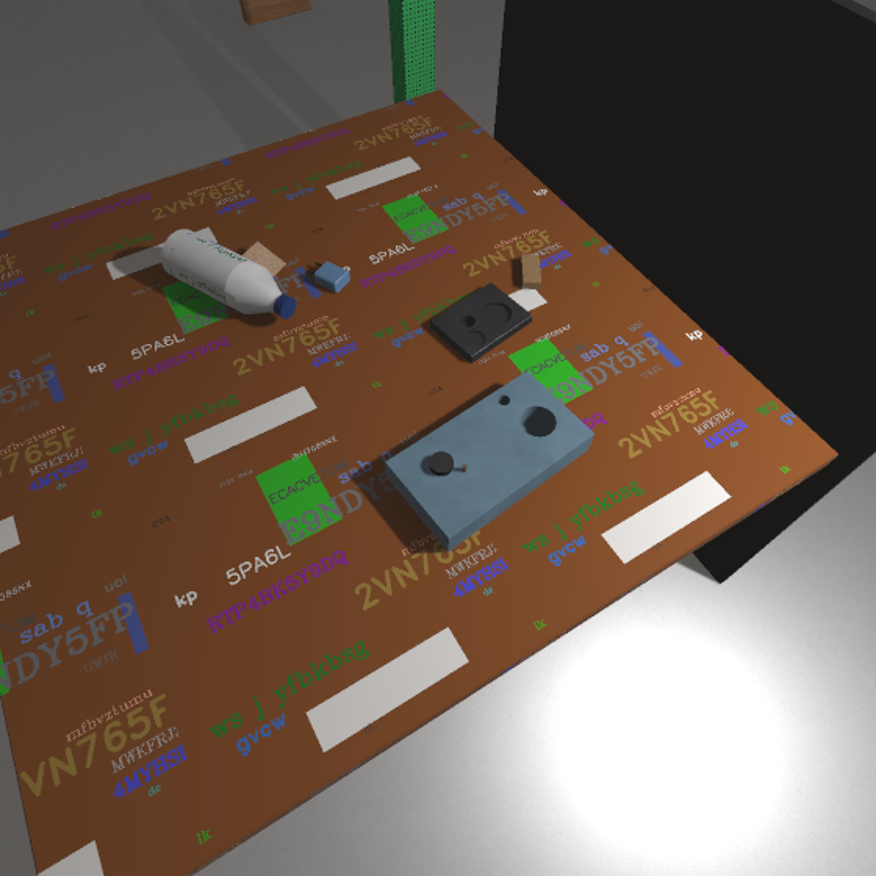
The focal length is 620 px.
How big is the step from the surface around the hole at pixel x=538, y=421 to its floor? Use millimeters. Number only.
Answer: 32
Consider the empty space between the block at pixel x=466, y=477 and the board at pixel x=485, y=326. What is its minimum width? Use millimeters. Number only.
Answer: 72
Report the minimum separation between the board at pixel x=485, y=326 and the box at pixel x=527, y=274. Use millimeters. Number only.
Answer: 35
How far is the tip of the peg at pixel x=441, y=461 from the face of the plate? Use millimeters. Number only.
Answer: 9
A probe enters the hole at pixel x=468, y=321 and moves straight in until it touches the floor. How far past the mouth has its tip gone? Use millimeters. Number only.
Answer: 12
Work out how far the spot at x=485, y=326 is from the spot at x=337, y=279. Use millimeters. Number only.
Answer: 221
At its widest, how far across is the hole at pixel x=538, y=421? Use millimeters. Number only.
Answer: 43
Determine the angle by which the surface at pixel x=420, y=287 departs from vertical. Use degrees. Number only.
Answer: 90
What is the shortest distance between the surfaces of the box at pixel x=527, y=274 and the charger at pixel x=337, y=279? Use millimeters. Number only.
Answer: 246
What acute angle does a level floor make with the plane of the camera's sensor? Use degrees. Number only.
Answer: 32
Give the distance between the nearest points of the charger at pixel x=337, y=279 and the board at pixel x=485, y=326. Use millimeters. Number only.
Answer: 146
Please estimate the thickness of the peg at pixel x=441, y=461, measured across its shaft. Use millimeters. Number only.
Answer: 27
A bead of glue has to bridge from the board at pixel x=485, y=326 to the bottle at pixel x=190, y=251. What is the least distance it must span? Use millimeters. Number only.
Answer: 181
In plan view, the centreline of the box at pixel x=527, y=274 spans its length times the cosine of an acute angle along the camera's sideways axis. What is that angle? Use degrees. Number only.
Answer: 89
